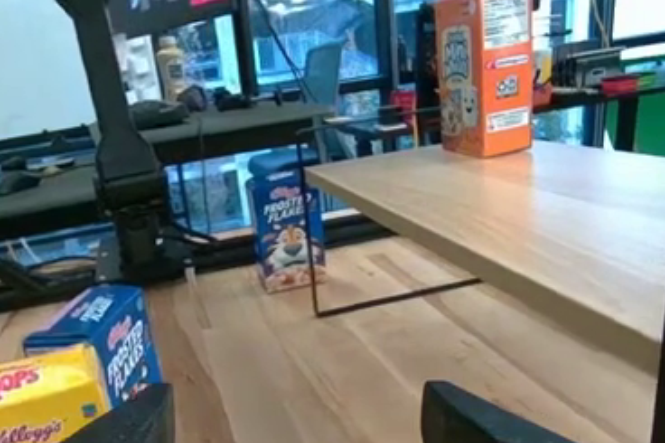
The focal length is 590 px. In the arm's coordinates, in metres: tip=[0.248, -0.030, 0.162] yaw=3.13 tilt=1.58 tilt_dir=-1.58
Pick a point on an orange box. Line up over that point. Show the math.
Orange box: at (481, 15)
Where the gripper would land: below the picture
Error right in the picture ~ 0.166 m
Error up in the picture ~ 0.372 m
Picture right, in the arm's axes = (cos(yaw), sin(yaw)) = (cos(3.13), sin(3.13)) = (-1.000, 0.012)
Picture up, in the arm's axes = (-sin(yaw), cos(yaw)) = (-0.012, -1.000)
Move = error right * picture right + error up * picture up = 0.166 * (-1.000, 0.012) + 0.372 * (-0.012, -1.000) = (-0.170, -0.370) m
New position = tip + move = (0.248, -0.030) + (-0.170, -0.370) = (0.078, -0.400) m
Distance to move = sqrt((-0.170)**2 + (-0.370)**2) = 0.407 m
Already lined up (within 0.02 m)? 0.407 >= 0.02, so no
